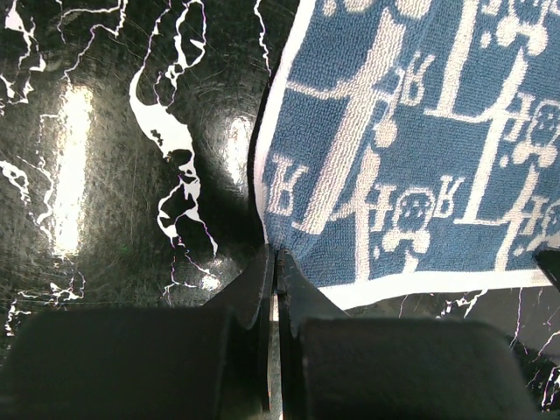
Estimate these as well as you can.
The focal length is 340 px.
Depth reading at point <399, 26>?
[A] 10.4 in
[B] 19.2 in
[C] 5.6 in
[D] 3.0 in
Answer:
[C] 5.6 in
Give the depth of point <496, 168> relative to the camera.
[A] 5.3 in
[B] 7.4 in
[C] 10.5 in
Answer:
[B] 7.4 in
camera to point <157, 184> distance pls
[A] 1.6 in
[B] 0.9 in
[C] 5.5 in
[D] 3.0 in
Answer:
[C] 5.5 in
